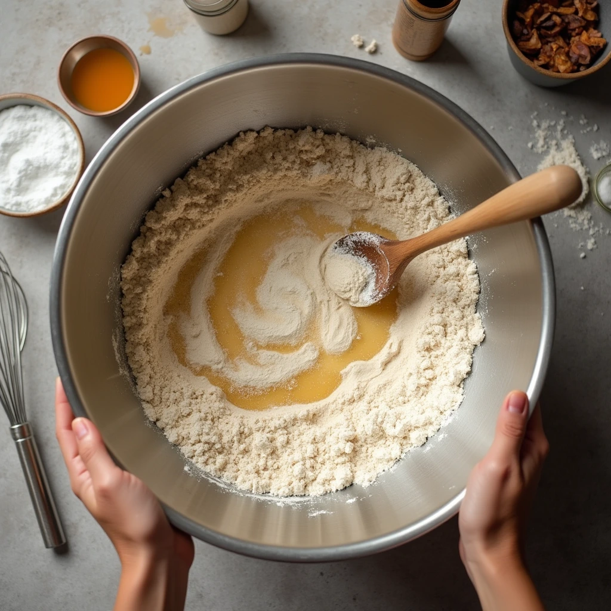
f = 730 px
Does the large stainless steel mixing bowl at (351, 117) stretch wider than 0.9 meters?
no
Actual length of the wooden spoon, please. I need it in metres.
0.186 meters
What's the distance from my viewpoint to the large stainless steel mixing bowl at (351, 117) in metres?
0.634 meters
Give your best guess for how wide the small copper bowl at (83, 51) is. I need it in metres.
0.074 meters
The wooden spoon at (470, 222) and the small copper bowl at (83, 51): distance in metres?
0.378 meters
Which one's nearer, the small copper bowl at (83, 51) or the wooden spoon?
the wooden spoon
